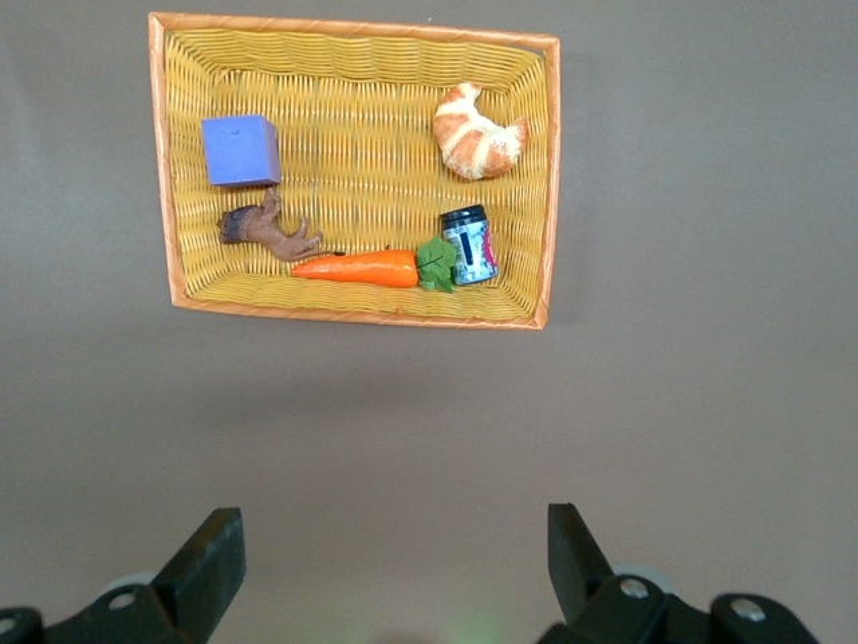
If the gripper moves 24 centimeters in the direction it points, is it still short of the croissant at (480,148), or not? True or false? true
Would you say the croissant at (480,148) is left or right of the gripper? right
